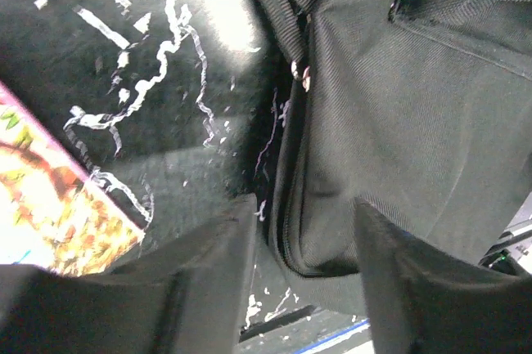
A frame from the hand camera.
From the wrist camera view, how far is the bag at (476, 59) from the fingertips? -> That's about 13.2 cm.
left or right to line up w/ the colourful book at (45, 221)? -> Left, no doubt.
